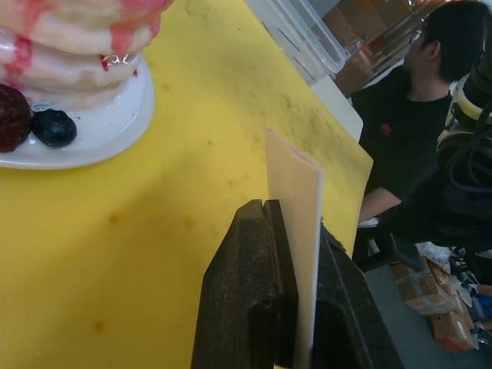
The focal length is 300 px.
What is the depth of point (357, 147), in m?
0.370
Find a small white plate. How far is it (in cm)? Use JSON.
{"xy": [110, 128], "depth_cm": 11.6}
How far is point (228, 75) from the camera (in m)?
0.226
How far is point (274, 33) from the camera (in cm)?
36.6
